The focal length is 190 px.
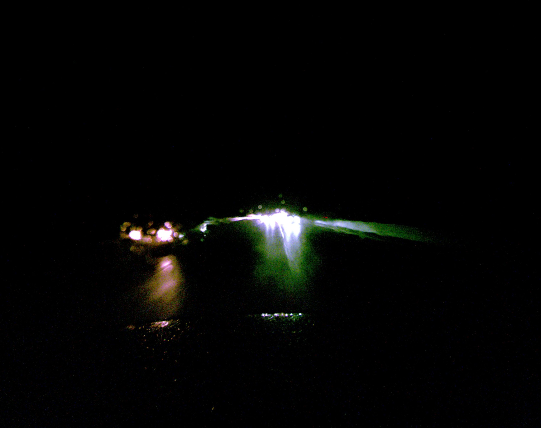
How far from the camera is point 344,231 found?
15.3m

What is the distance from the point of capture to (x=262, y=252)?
841 cm

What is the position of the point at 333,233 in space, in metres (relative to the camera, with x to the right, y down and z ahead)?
(4.78, 1.35, 14.59)

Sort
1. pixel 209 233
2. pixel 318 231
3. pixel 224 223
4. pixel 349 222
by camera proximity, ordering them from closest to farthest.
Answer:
1. pixel 349 222
2. pixel 318 231
3. pixel 209 233
4. pixel 224 223

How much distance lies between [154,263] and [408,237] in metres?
10.4

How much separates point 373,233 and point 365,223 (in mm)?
2104

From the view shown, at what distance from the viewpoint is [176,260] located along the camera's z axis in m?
7.37

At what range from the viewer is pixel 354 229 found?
44.2ft

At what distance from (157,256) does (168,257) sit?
479 mm

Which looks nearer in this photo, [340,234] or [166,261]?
[166,261]

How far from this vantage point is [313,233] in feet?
49.7

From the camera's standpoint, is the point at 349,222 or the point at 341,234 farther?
the point at 349,222

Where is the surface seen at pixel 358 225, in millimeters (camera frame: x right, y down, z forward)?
(5941, 669, 13054)

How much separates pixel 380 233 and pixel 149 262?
1106 cm

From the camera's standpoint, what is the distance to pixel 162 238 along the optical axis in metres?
8.42

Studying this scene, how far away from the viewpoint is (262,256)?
24.8ft

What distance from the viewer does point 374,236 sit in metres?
10.7

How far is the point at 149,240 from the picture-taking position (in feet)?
27.0

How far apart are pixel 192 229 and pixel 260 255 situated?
493cm

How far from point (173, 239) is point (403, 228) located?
10308 millimetres

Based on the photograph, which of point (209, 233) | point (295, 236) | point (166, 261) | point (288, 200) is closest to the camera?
point (288, 200)

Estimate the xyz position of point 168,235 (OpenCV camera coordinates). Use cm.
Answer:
(-470, 86, 865)

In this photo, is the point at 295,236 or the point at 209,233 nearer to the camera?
the point at 295,236
